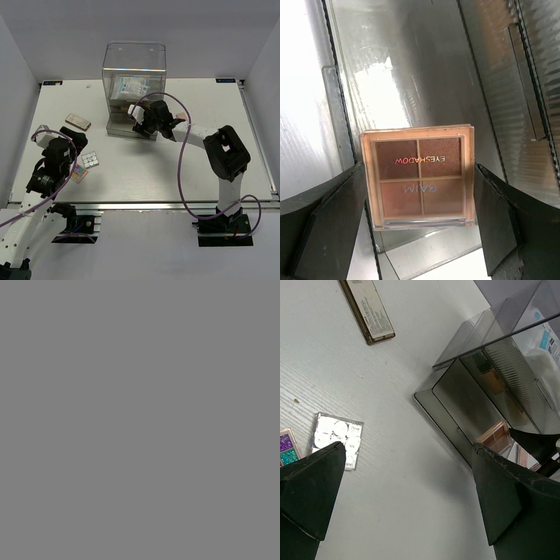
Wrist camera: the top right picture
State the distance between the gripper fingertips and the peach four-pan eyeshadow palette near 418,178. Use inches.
0.3 in
